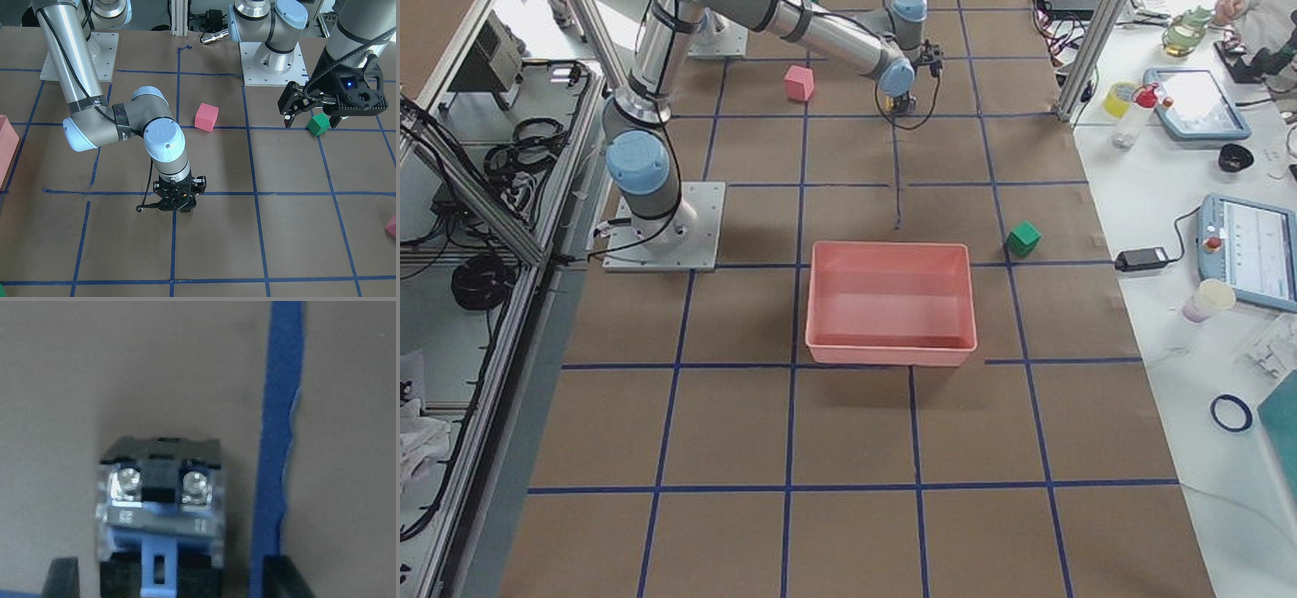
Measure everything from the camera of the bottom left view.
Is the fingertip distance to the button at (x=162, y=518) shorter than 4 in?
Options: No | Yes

Yes

